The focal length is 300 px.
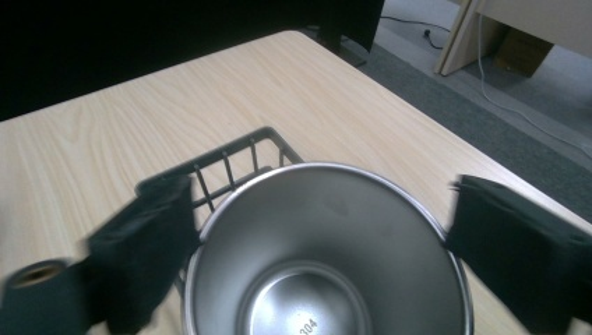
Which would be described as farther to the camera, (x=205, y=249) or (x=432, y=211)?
(x=432, y=211)

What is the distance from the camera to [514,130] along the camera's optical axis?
4.219 feet

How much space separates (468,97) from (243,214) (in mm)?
1602

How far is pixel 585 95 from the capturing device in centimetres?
145.6

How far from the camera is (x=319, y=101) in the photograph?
0.390 meters

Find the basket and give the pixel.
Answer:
(231,164)

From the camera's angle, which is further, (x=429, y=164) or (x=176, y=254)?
(x=429, y=164)

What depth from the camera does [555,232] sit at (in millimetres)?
62

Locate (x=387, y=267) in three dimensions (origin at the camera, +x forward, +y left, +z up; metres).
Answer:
(0.113, -0.034, -0.037)

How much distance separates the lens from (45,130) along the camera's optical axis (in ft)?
1.126

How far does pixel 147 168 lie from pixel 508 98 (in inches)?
64.76

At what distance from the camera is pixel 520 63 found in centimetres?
152.2

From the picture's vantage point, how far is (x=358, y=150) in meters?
0.337

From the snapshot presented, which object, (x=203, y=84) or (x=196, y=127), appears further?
(x=203, y=84)

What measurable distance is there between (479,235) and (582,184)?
1.452 metres

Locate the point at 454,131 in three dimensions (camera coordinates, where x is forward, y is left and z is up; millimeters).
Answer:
(1272, -669, 149)

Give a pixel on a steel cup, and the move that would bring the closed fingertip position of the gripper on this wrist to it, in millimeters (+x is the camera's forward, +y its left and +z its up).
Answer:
(328, 257), offset (18, -6, -32)

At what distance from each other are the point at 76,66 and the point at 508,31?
1.842 meters

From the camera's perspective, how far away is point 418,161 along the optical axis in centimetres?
32.7
